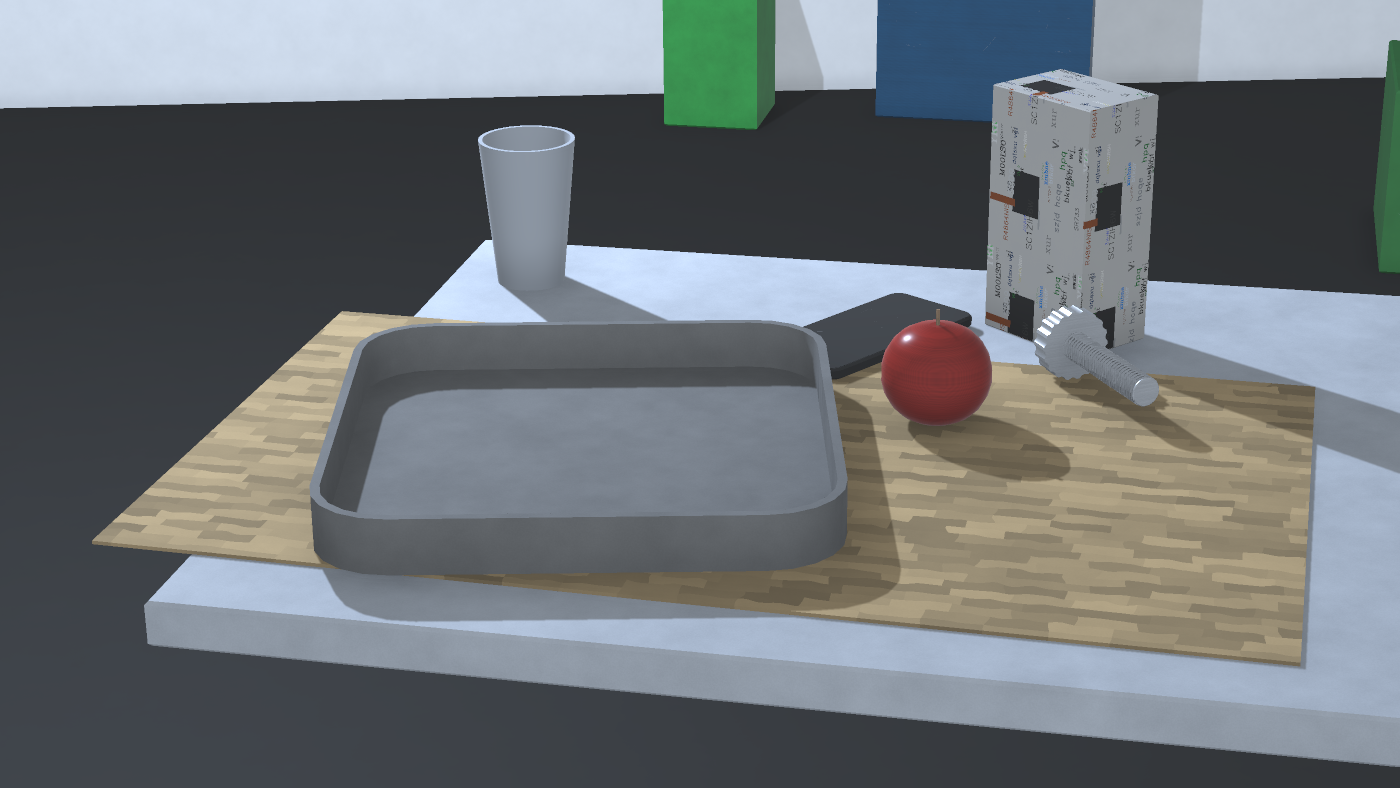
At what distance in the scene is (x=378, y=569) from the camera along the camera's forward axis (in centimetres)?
143.5

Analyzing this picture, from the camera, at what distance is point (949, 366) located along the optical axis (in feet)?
5.235

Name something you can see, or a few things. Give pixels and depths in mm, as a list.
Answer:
- box (1070, 203): 1716 mm
- tray (582, 450): 1593 mm

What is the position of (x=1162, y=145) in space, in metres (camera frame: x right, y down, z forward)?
(0.851, -0.457, 4.718)

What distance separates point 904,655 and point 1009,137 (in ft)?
1.703

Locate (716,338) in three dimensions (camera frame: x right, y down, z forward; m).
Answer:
(0.011, -0.037, 1.717)

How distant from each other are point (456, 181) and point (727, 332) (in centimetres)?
288.2

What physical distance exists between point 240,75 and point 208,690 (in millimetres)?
2457

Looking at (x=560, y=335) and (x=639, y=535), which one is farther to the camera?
(x=560, y=335)

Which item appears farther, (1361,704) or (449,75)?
(449,75)

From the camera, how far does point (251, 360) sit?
146.59 inches

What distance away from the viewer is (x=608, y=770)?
2622mm

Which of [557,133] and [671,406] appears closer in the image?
[671,406]

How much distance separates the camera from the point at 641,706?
9.013 feet

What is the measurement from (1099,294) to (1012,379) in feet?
0.301

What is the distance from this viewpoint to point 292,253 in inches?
164.42

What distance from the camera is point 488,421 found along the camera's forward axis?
1638 mm

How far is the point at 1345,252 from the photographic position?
4139mm
